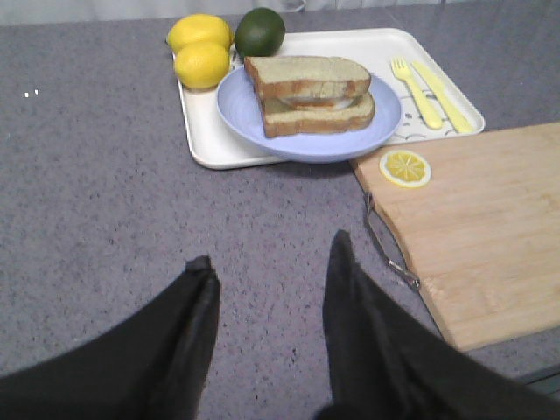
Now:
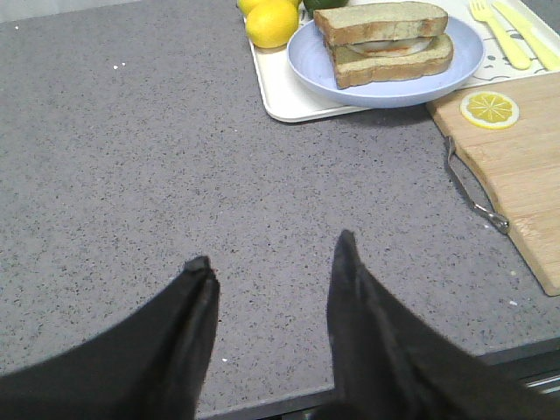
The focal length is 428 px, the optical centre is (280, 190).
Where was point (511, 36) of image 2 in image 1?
[426, 96]
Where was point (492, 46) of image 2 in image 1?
[409, 104]
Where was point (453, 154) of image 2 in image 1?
[372, 209]
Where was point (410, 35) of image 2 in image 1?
[336, 94]
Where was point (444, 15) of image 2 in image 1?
[368, 77]
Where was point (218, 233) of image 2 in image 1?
[131, 288]
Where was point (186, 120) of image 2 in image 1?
[104, 159]
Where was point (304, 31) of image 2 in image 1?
[234, 75]
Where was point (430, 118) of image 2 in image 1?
[352, 172]
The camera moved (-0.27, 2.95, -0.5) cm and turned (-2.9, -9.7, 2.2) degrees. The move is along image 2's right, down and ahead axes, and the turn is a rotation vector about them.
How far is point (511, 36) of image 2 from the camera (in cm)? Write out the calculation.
Match in image 1: (426, 96)
Lens distortion: small
Corrected for the turn = (426, 96) rotated by (2.9, 9.7, -2.2) degrees = (511, 57)
Shift in y = 57 - 36 = 21 px
Pixels from centre = 57 - 190 = -133 px
Depth = (focal length * move down - pixels from centre * move ahead) / shift = (428 * 2.95 - (-133) * (-0.5)) / 21 = (1262.6 - 66.5) / 21 = 1196.1 / 21 = 57.0 cm
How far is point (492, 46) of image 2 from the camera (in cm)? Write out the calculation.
Match in image 1: (409, 104)
Lens distortion: small
Corrected for the turn = (409, 104) rotated by (2.9, 9.7, -2.2) degrees = (491, 68)
Shift in y = 68 - 46 = 22 px
Pixels from centre = 68 - 190 = -122 px
Depth = (focal length * move down - pixels from centre * move ahead) / shift = (428 * 2.95 - (-122) * (-0.5)) / 22 = (1262.6 - 61) / 22 = 1201.6 / 22 = 54.6 cm
